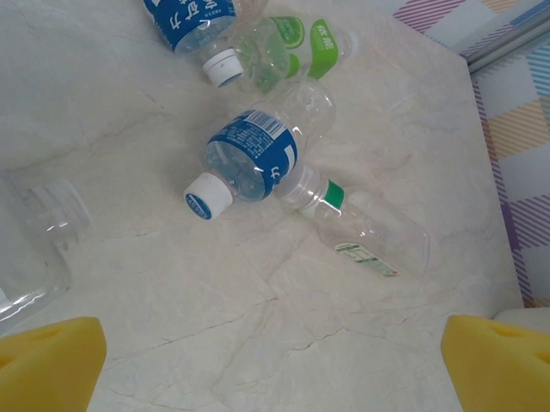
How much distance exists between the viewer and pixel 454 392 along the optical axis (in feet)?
1.286

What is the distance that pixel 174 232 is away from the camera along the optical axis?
0.860ft

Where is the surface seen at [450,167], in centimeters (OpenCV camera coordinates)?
(27.9, -6.1, 51.8)

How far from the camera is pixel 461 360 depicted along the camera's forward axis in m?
0.085

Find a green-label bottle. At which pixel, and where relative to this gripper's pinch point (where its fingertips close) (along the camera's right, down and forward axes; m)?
(301,43), offset (0.028, -0.187, 0.218)

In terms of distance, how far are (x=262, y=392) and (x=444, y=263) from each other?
1.008 ft

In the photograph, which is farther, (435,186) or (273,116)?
(435,186)

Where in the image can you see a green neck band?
(334,195)

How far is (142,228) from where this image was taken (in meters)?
0.250

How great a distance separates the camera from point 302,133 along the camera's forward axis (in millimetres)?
281

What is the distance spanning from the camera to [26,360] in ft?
0.216

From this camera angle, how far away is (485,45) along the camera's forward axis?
647 mm

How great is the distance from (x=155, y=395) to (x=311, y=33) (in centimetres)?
33.1

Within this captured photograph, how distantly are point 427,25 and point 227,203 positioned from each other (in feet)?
1.811

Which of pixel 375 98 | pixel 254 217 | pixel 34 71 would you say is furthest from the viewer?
pixel 375 98

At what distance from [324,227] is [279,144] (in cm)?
10.3

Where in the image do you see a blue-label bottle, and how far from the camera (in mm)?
[253,154], 243 mm

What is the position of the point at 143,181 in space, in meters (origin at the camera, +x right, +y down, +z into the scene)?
(-0.097, -0.020, 0.259)

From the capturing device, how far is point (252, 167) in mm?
246

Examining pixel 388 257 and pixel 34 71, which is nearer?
pixel 34 71
